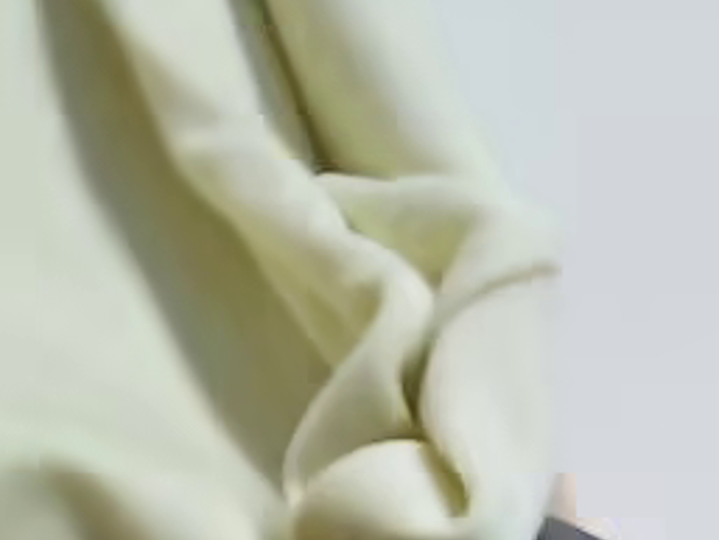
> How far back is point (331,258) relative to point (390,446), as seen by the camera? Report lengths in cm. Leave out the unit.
2.1
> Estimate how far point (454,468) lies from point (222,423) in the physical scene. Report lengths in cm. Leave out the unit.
3.4
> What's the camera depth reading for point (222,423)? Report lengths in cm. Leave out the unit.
10.0
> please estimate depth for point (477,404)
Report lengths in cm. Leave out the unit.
8.3
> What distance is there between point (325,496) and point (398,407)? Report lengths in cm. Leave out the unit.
1.4
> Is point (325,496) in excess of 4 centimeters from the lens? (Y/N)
Y
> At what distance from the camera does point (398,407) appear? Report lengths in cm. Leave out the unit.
8.7
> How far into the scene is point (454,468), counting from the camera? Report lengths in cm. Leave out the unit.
7.7
